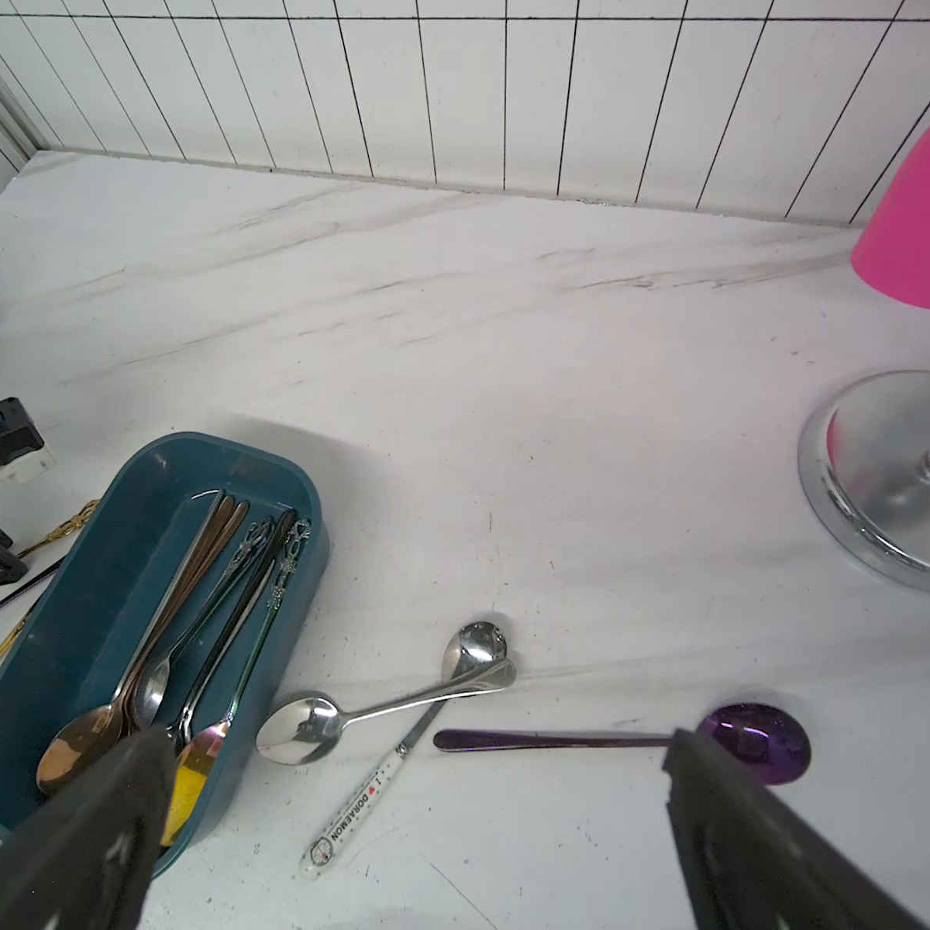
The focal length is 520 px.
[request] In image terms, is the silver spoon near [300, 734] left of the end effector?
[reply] Yes.
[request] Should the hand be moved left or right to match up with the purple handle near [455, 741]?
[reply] right
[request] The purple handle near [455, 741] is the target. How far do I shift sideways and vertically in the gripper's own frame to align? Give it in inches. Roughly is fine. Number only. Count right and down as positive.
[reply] 1, 8
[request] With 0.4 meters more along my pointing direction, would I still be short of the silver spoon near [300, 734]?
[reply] No.
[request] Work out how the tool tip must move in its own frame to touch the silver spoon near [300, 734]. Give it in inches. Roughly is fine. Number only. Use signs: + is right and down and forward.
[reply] -3, 8, 6
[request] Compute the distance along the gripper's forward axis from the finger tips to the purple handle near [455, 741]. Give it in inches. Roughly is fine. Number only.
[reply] 6
